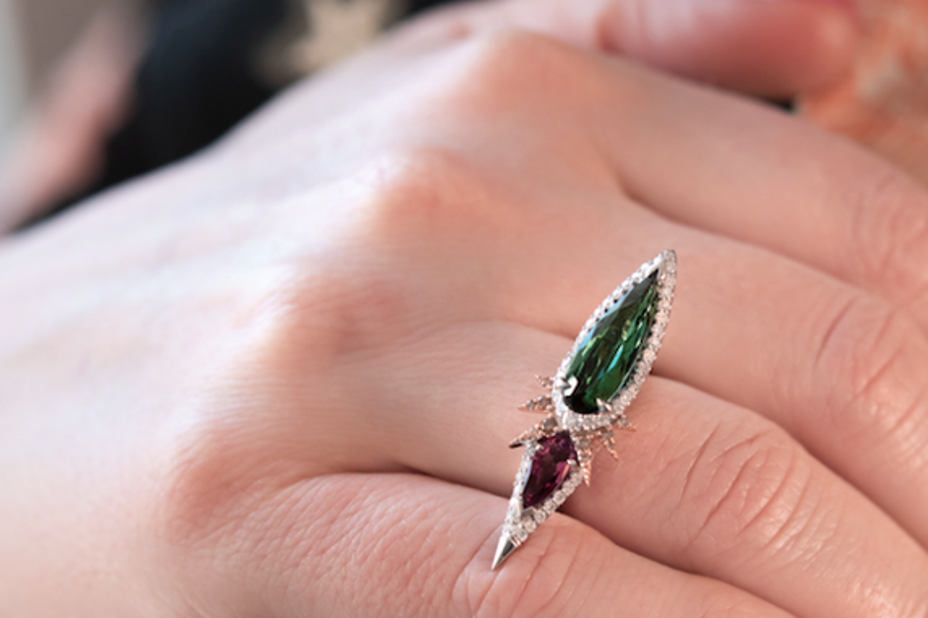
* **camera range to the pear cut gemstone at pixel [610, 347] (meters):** 0.162
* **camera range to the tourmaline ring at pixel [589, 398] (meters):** 0.161
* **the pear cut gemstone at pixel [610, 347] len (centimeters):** 1.8
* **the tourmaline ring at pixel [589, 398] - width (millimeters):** 11
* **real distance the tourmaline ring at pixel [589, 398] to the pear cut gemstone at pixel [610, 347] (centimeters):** 0.6
